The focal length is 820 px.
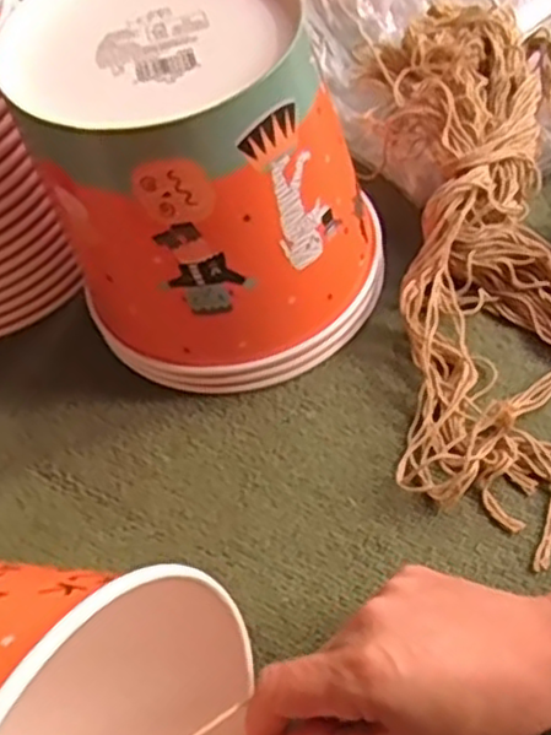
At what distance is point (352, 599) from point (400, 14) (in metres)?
0.412

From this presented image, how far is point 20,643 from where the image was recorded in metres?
0.231

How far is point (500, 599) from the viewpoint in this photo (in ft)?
1.029

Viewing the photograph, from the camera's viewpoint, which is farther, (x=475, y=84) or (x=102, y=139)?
(x=475, y=84)

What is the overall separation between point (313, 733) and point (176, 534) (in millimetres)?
130

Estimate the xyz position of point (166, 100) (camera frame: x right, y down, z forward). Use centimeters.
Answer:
(-4.1, -10.7, 36.7)

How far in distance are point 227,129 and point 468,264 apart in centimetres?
15.5

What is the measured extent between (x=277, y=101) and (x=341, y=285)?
0.335 feet

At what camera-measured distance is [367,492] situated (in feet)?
1.303

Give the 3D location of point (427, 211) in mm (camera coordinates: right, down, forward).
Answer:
(85, -84, 456)

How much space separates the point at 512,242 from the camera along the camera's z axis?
17.51 inches

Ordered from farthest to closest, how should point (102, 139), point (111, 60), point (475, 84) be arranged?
point (475, 84) > point (111, 60) > point (102, 139)

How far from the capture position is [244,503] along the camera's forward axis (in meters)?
0.409

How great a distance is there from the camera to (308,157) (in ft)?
1.265

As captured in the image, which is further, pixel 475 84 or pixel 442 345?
pixel 475 84

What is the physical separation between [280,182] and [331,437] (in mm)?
126

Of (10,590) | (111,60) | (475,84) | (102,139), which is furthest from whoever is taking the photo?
(475,84)

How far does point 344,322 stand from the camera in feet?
1.466

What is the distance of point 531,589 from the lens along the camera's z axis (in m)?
0.349

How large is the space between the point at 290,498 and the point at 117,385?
0.122 meters

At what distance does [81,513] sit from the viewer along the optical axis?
0.426 m

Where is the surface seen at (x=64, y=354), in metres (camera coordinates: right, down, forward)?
(-0.112, -0.004, 0.488)

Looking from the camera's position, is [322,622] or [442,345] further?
[442,345]
